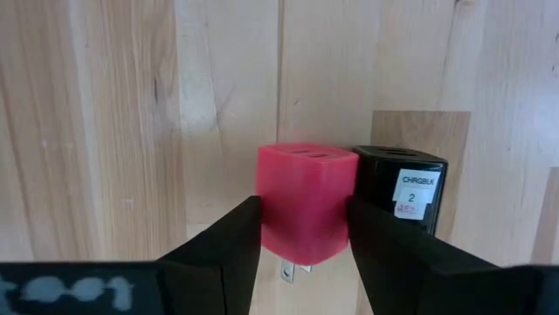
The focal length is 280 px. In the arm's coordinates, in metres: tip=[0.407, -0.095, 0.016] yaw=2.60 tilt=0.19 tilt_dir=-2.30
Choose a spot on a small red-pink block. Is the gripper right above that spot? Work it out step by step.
Small red-pink block: at (305, 201)
Where the gripper would land: (307, 209)
Error right in the image: about -0.003 m
Error up in the image: about 0.007 m
Image right, in the arm's axes = (cos(yaw), sin(yaw)) = (cos(2.60), sin(2.60)) = (-0.857, 0.516)
Image up, in the arm's axes = (-sin(yaw), cos(yaw)) = (-0.516, -0.857)
Move = error right * image right + error up * image up = -0.003 * (-0.857, 0.516) + 0.007 * (-0.516, -0.857) = (-0.001, -0.008) m
Target = tip + move = (0.407, -0.095) + (-0.001, -0.008) = (0.406, -0.103) m
Length of the move = sqrt((-0.001)^2 + (-0.008)^2) = 0.008 m
Lined up (within 0.02 m)? 0.008 < 0.02, so yes
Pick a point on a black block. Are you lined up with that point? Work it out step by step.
Black block: at (410, 189)
Where the gripper would land: (307, 209)
Error right in the image: about 0.033 m
Error up in the image: about 0.012 m
Image right, in the arm's axes = (cos(yaw), sin(yaw)) = (cos(2.60), sin(2.60)) = (-0.857, 0.516)
Image up, in the arm's axes = (-sin(yaw), cos(yaw)) = (-0.516, -0.857)
Move = error right * image right + error up * image up = 0.033 * (-0.857, 0.516) + 0.012 * (-0.516, -0.857) = (-0.034, 0.007) m
Target = tip + move = (0.407, -0.095) + (-0.034, 0.007) = (0.373, -0.088) m
Length of the move = sqrt((-0.034)^2 + 0.007^2) = 0.035 m
Lined up (within 0.02 m)? 0.035 >= 0.02, so no
